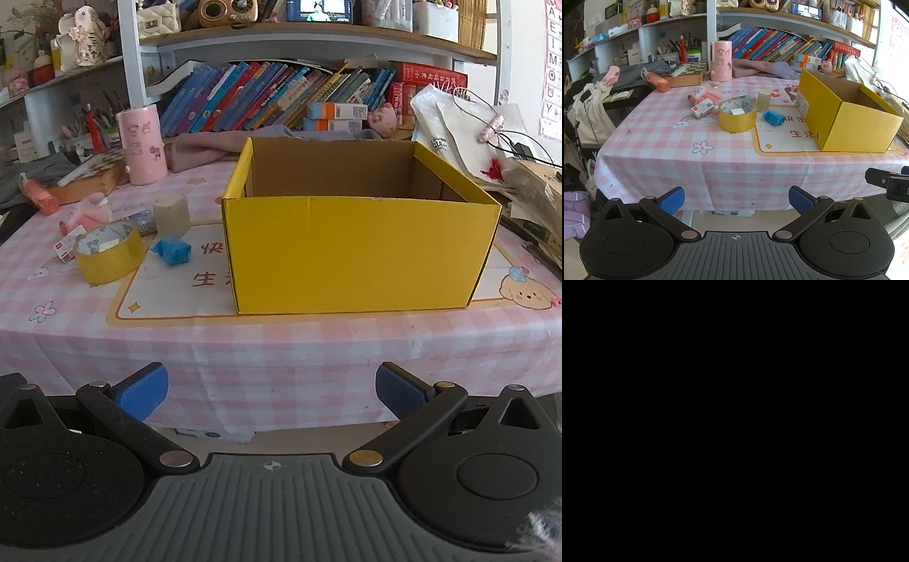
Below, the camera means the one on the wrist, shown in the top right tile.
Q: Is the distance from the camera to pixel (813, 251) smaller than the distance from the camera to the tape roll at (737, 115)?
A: yes
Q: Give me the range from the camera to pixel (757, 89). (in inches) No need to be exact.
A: Looks like 21 in.
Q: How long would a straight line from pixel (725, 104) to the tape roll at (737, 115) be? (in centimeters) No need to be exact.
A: Best guess: 7 cm.
